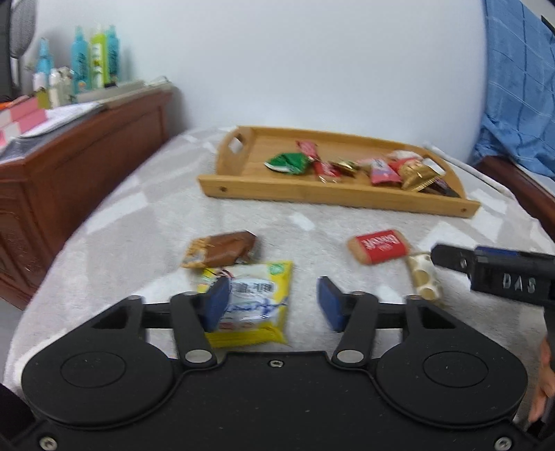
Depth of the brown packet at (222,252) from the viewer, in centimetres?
20.1 centimetres.
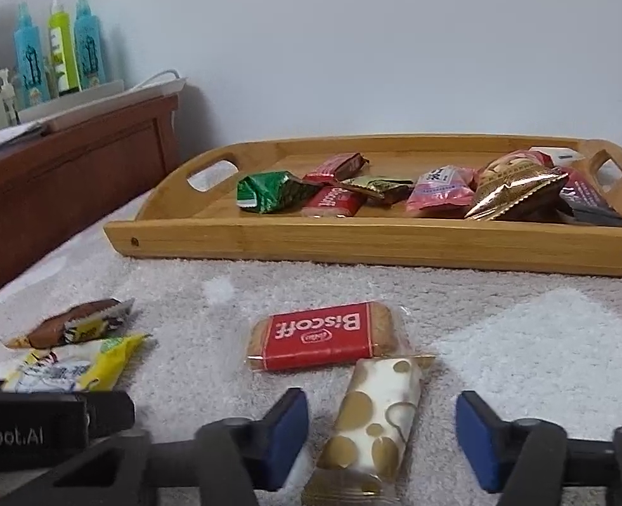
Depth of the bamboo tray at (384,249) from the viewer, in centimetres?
25.8 centimetres.
